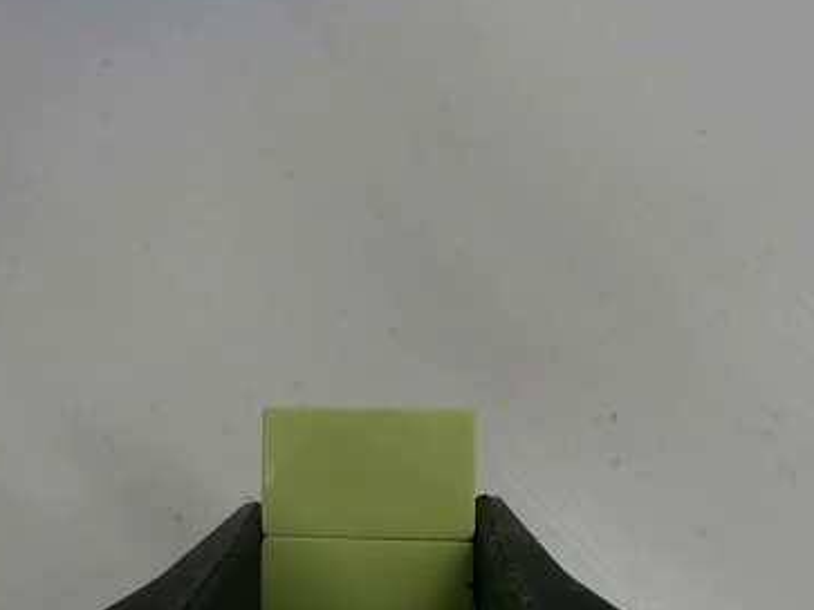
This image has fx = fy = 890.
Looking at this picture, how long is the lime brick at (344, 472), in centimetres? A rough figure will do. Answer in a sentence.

In the real world, the longest dimension of the lime brick at (344, 472) is about 3 cm.

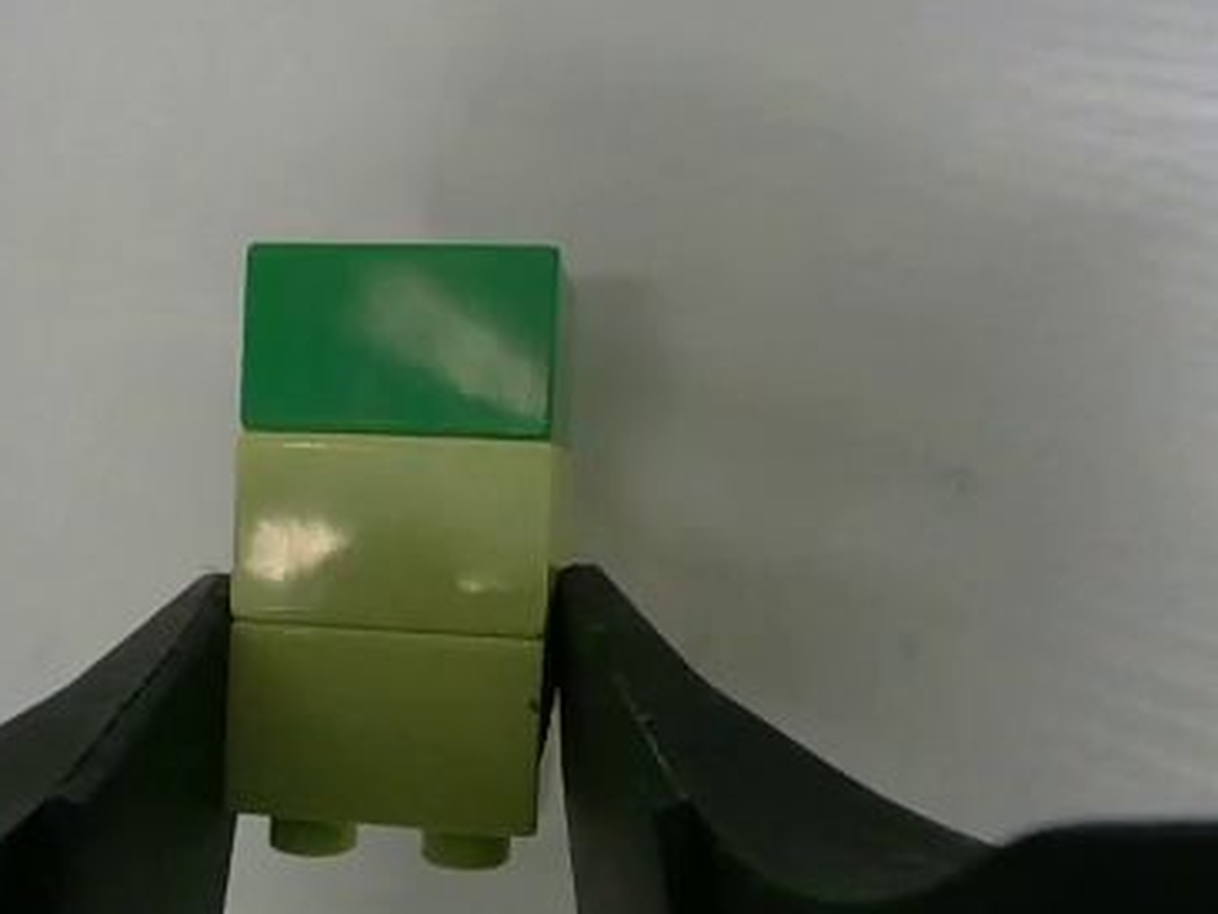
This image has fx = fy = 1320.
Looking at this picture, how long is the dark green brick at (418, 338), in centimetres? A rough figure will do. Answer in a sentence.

In the real world, the longest dimension of the dark green brick at (418, 338) is about 3 cm.

